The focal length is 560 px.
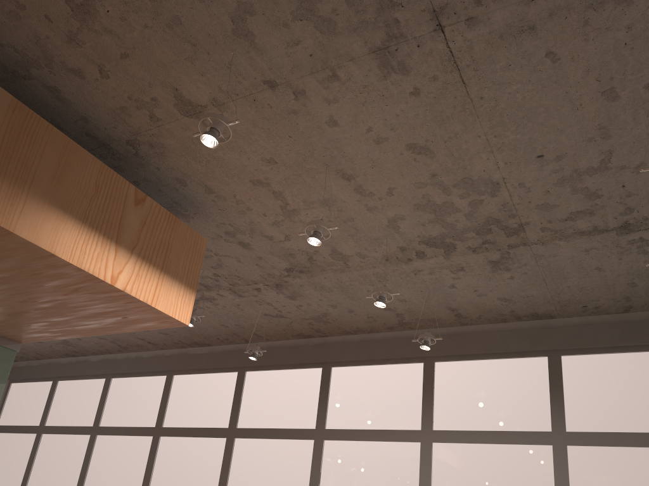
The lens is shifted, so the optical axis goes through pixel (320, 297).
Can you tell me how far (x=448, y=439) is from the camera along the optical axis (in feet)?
14.8

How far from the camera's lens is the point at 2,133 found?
93.6 inches

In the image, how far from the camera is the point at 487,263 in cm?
378

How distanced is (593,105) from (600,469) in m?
2.67

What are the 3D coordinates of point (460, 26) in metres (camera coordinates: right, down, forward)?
(0.53, -1.02, 2.11)

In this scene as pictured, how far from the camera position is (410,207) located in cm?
326

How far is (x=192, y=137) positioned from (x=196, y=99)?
29 cm

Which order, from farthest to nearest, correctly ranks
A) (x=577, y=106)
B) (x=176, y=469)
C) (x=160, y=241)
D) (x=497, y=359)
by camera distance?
(x=176, y=469), (x=497, y=359), (x=160, y=241), (x=577, y=106)

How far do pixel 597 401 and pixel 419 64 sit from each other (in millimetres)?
2985

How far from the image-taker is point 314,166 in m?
3.00

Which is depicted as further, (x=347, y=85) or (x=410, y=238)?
(x=410, y=238)

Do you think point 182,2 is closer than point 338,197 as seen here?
Yes

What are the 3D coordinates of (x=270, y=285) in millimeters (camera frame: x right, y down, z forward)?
(-405, -93, 4524)

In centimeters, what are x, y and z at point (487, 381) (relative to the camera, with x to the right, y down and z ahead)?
(136, 69, 456)

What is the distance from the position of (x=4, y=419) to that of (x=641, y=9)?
27.0ft

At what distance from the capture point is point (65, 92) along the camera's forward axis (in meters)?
2.68

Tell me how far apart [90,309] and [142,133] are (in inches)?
40.4

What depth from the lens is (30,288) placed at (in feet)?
9.73

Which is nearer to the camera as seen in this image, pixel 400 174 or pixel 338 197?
pixel 400 174

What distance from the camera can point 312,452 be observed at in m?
5.09

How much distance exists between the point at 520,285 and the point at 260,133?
2.25 m

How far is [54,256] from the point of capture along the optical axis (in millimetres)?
2555

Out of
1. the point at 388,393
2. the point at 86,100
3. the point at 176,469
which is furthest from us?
the point at 176,469
